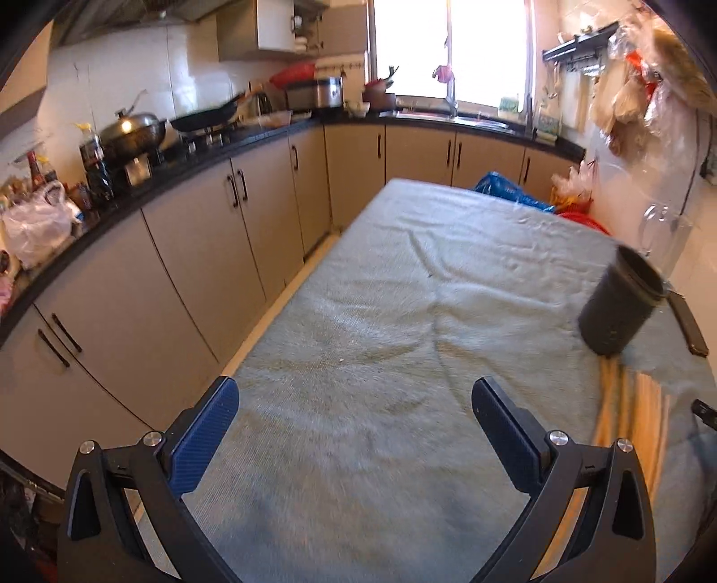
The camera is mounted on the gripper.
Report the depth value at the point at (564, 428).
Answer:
Roughly 16.1 centimeters from the viewpoint.
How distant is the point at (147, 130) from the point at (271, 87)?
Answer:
It's about 122.5 centimeters.
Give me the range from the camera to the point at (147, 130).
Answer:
58.6 centimeters or so.
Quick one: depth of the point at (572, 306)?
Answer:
Approximately 26.4 centimeters.
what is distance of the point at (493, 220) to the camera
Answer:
About 42.2 centimeters from the camera.
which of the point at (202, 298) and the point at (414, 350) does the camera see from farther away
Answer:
Looks like the point at (202, 298).
